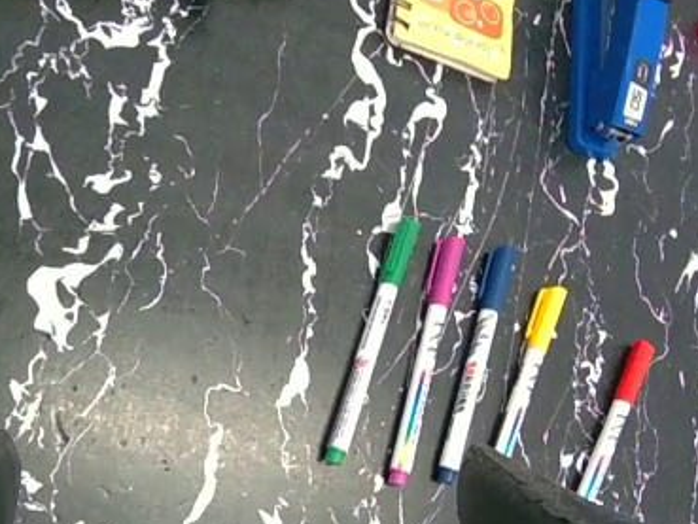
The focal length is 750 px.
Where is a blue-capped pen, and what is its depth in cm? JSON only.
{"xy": [496, 279], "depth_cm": 41.7}
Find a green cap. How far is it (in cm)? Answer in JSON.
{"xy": [396, 263], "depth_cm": 39.6}
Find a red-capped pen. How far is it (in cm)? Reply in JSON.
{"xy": [627, 392], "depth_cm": 43.7}
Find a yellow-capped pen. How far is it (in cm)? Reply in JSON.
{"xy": [547, 311], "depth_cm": 42.6}
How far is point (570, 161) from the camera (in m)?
0.458
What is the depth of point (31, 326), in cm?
33.9
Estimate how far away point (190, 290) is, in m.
0.366
